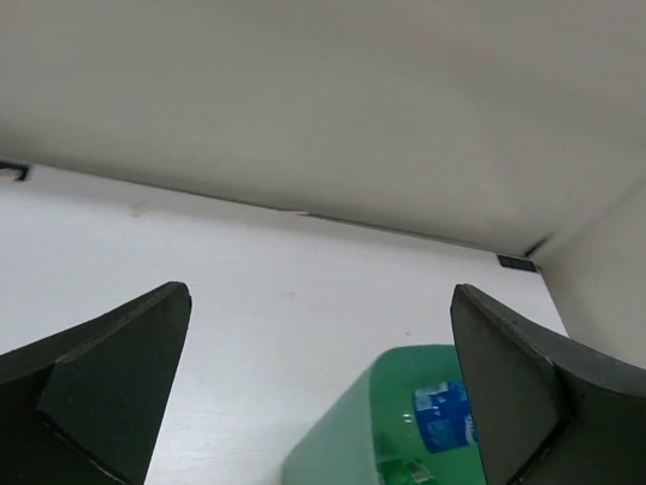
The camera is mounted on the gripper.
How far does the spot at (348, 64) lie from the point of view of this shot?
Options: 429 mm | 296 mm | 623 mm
623 mm
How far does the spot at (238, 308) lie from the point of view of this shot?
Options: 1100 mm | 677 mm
677 mm
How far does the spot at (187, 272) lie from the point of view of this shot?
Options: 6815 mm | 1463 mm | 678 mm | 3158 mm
678 mm
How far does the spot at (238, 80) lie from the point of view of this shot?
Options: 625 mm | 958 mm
625 mm
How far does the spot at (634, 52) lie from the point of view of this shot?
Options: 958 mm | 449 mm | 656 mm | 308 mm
656 mm
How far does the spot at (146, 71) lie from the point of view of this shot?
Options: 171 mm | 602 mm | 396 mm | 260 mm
602 mm
